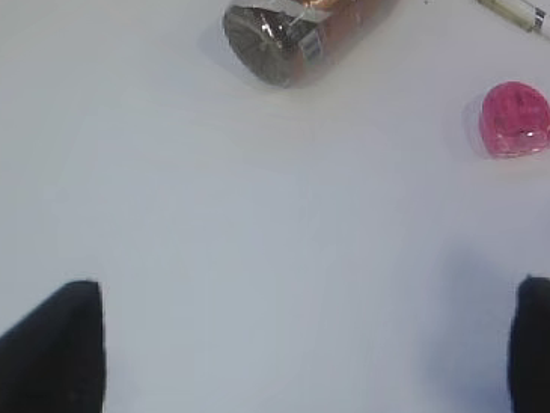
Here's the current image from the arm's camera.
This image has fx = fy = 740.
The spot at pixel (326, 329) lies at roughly 381 mm from the camera.
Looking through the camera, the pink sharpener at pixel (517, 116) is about 400 mm away.
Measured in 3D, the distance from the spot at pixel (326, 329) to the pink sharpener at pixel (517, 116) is 155 mm.
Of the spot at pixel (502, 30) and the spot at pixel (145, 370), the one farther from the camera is the spot at pixel (502, 30).
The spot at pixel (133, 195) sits 425 mm from the camera.
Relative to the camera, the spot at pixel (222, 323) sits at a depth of 388 mm.
